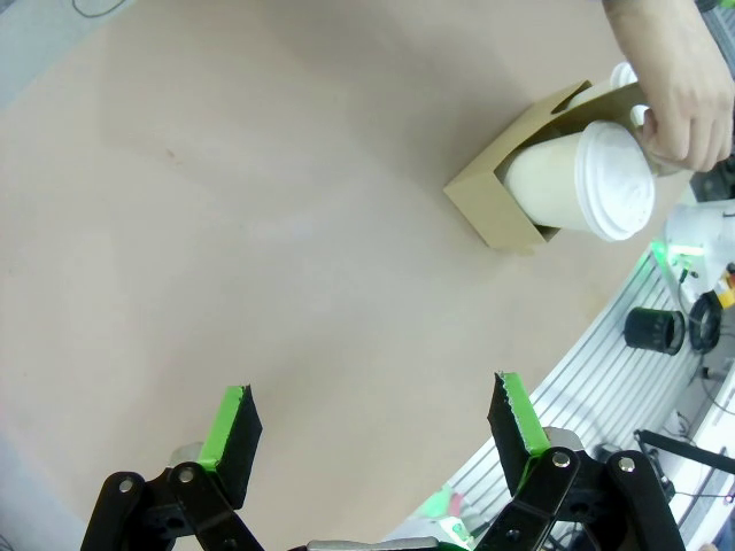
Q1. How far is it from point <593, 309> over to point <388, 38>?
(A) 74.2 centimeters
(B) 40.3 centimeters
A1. (B) 40.3 centimeters

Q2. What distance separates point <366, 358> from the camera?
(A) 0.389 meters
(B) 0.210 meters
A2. (A) 0.389 meters

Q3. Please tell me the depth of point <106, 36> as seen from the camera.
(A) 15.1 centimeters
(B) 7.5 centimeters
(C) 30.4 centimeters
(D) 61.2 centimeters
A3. (C) 30.4 centimeters

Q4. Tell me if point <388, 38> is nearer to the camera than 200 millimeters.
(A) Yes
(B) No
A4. (B) No

